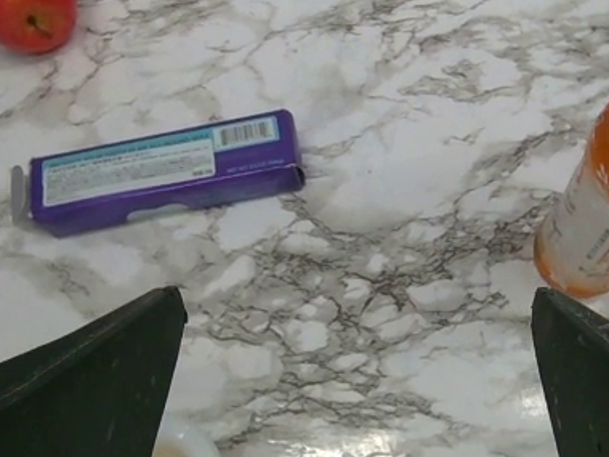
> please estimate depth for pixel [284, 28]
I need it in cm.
Estimated at 54.3 centimetres.
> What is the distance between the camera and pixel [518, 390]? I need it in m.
It's 0.398 metres away.
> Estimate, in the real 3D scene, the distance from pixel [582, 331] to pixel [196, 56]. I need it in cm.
48.4 centimetres
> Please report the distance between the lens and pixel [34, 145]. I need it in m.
I'd estimate 0.526 metres.
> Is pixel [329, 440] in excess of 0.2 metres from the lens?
yes
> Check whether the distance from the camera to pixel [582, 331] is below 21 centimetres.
yes
